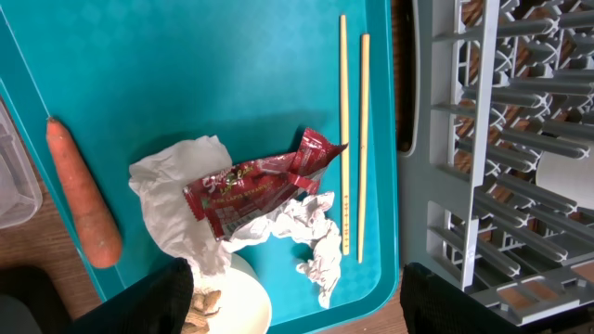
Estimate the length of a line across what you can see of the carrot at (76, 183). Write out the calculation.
True size ≈ 12.9 cm
Edges: (50, 117), (110, 265)
Size in pixels = √((110 - 50)² + (265 - 117)²) = 160 px
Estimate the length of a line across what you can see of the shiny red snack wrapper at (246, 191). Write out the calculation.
True size ≈ 13.2 cm
Edges: (196, 217), (340, 145)
Size in pixels = √((340 - 196)² + (217 - 145)²) = 161 px
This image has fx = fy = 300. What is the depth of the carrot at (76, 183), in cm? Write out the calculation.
Depth = focal length × true size / size in pixels = 300 × 12.9 / 160 = 24.2 cm
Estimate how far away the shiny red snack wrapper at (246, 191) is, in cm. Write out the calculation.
Depth = focal length × true size / size in pixels = 300 × 13.2 / 161 = 24.6 cm
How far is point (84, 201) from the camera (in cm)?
24.1
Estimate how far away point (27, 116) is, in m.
0.222
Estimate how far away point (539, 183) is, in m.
0.313
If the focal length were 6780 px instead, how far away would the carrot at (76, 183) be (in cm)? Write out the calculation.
Depth = focal length × true size / size in pixels = 6780 × 12.9 / 160 = 546.6 cm
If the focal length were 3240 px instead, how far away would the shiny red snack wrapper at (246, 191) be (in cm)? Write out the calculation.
Depth = focal length × true size / size in pixels = 3240 × 13.2 / 161 = 265.6 cm
